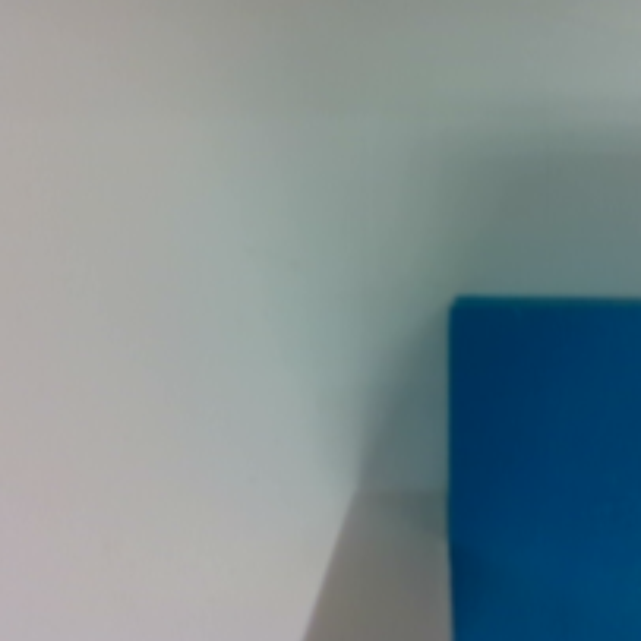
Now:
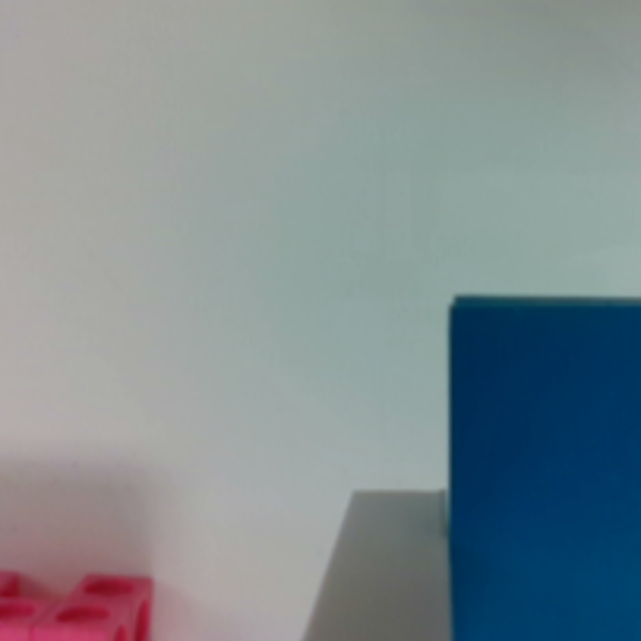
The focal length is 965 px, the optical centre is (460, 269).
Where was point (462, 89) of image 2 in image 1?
out of view
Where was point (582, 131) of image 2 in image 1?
out of view
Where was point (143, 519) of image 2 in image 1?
out of view
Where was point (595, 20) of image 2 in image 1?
out of view
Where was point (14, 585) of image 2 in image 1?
out of view
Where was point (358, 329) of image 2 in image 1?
[248, 389]
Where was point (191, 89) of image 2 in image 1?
out of view
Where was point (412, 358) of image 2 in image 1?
[350, 442]
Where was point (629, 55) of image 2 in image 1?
out of view
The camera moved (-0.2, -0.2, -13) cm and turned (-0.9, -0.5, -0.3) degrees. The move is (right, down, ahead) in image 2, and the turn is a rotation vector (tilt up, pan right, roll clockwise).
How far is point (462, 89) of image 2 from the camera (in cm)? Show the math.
Same point in image 1: out of view, so can't triangulate
Depth ≈ 27.7 cm
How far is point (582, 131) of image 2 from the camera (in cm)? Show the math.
Same point in image 1: out of view, so can't triangulate
Depth ≈ 27.8 cm
